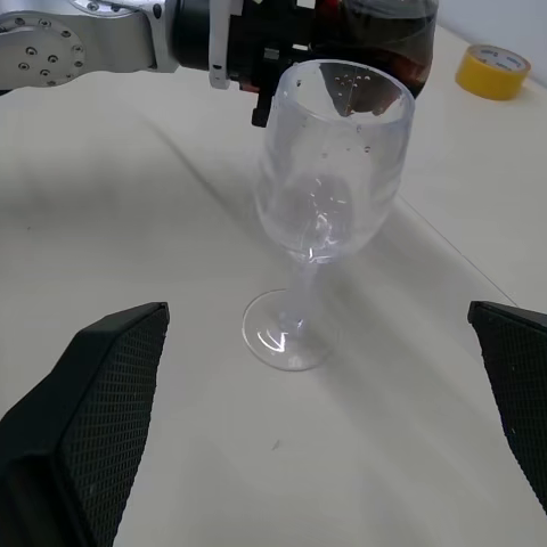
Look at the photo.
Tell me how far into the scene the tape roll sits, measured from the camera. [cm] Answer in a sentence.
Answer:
The distance between the camera and the tape roll comes out to 62 cm.
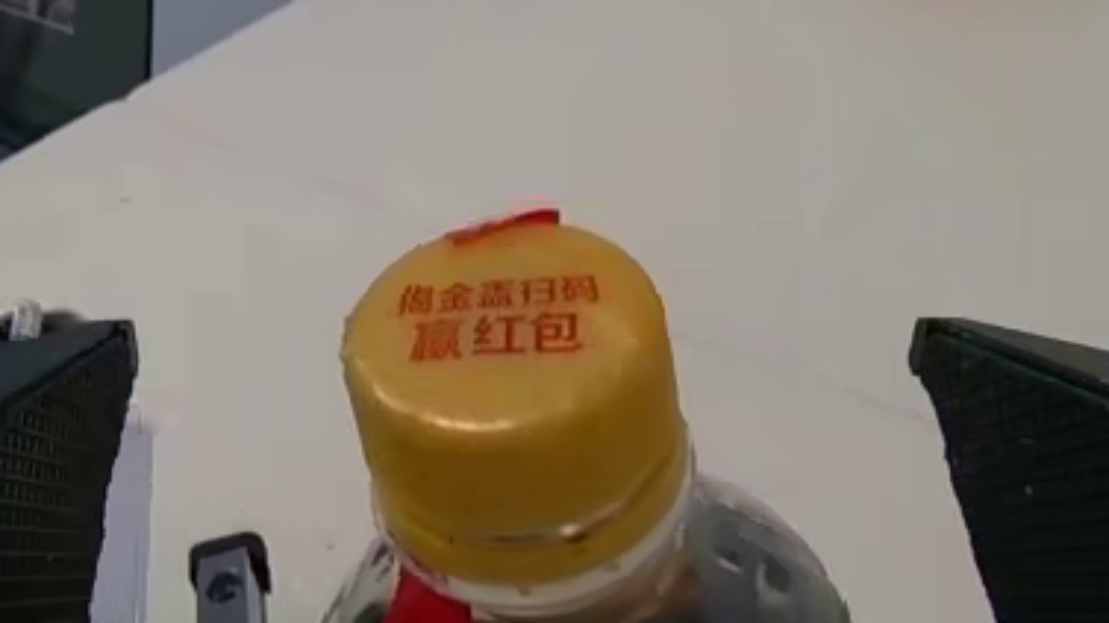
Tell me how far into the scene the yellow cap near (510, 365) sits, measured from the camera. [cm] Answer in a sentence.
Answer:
The distance between the camera and the yellow cap near (510, 365) comes out to 9 cm.
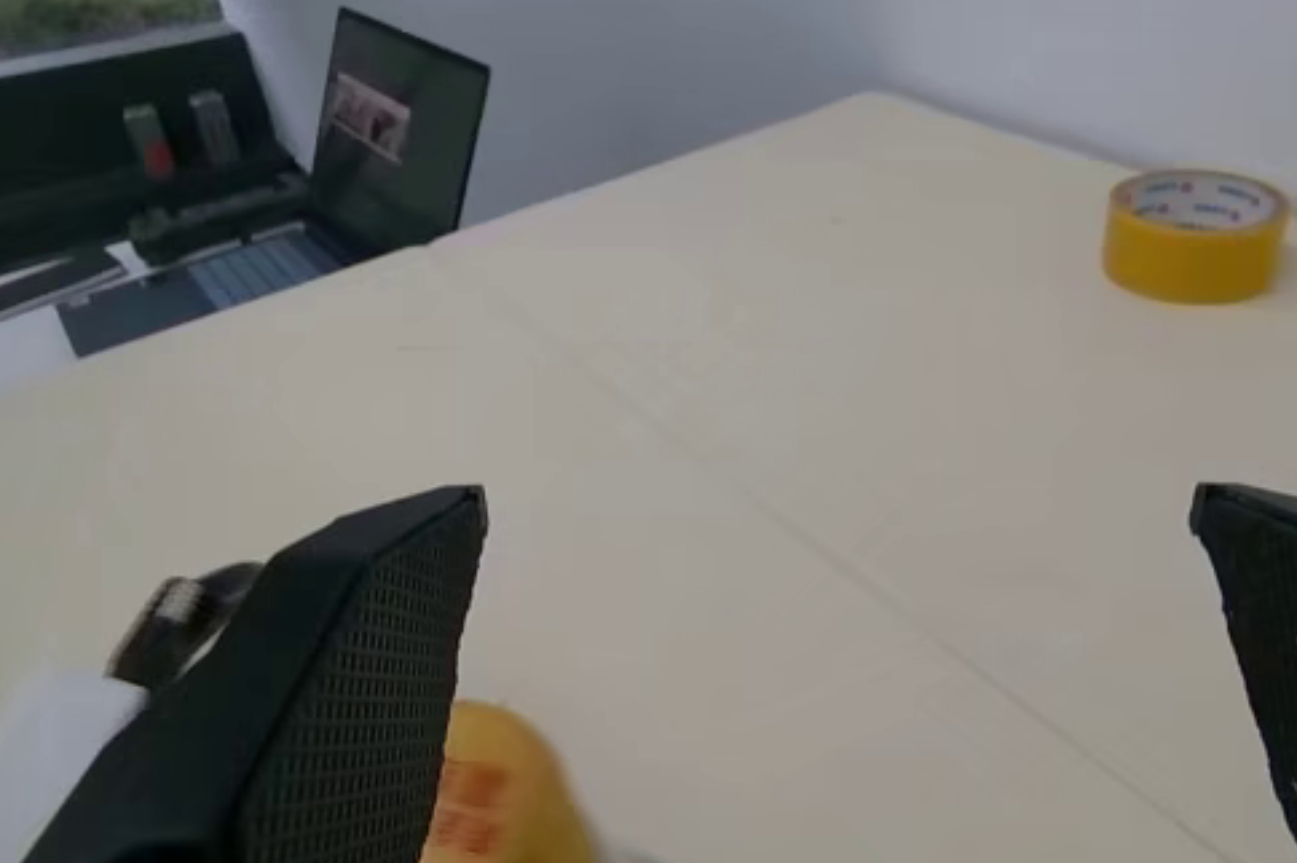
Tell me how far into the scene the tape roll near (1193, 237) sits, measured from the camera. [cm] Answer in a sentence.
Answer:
The distance between the camera and the tape roll near (1193, 237) comes out to 54 cm.
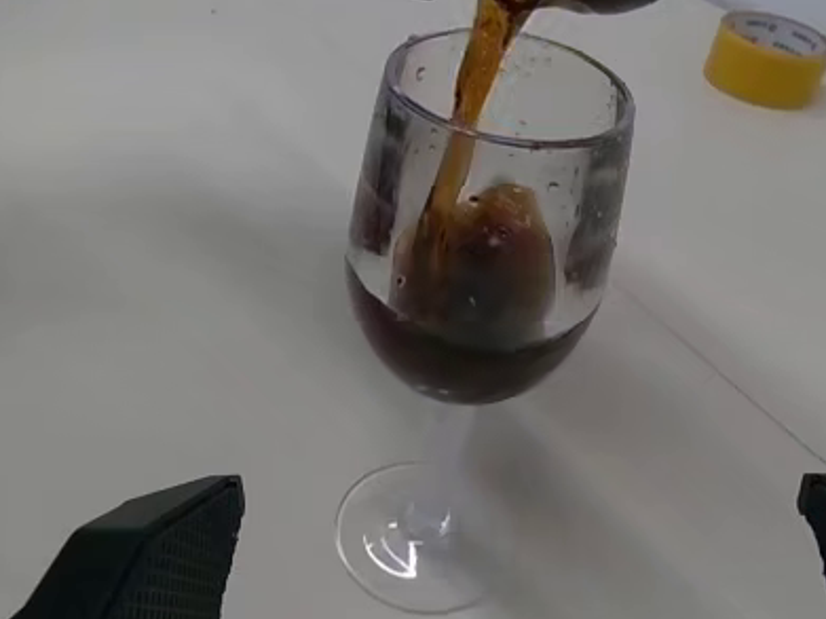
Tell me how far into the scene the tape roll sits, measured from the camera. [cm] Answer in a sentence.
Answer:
The distance between the camera and the tape roll comes out to 63 cm.
